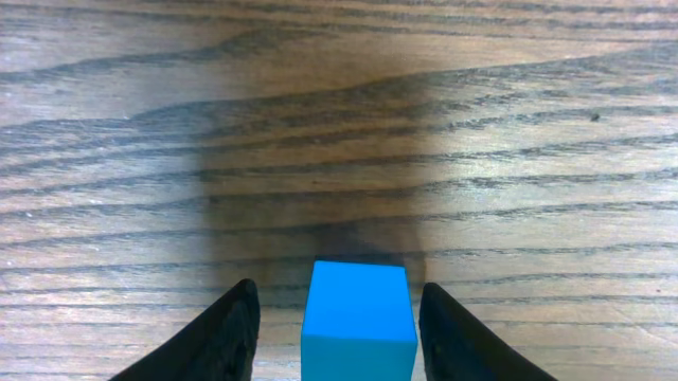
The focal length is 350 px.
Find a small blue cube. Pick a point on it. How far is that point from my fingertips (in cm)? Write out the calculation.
Where the fingertips would meet: pixel (341, 297), depth ≈ 9.8 cm
Small blue cube: pixel (358, 333), depth ≈ 7.5 cm
Forward = object depth - fingertip depth = 7.5 - 9.8 = -2.3 cm
Right of the fingertips ≈ 0.4 cm
Down from the fingertips ≈ 0.1 cm
Straight-line distance = √(forward² + right² + down²) = √((-2.3)² + 0.4² + 0.1²) = 2.3 cm
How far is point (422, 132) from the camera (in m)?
0.082
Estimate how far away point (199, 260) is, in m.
0.101
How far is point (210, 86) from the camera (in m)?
0.080
